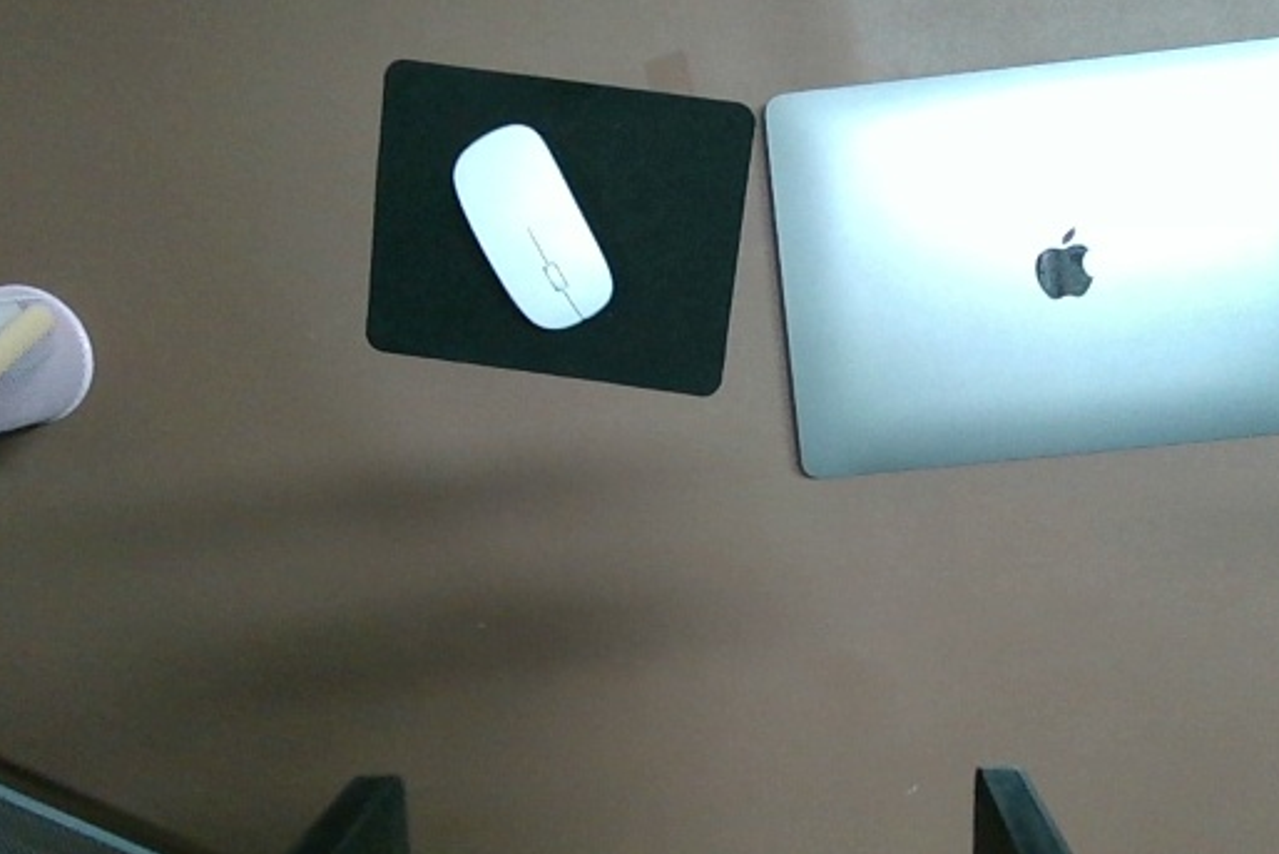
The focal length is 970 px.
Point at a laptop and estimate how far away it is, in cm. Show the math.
Pixel: (1066, 257)
Opposite edges: (1049, 65), (1088, 452)
Size in the image = sqrt((1088 - 1049)**2 + (452 - 65)**2) = 389 px
Real size ~ 21.1 cm
Distance from the camera = focal length * real size / size in the image = 970 * 21.1 / 389 = 52.6 cm
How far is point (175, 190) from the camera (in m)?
0.541
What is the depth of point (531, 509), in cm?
56.4
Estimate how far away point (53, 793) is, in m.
0.605
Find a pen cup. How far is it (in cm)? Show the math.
Pixel: (21, 349)
Opposite edges: (23, 287), (23, 427)
Size in the image = 427 - 287 = 140 px
Real size ~ 7.9 cm
Distance from the camera = focal length * real size / size in the image = 970 * 7.9 / 140 = 54.7 cm
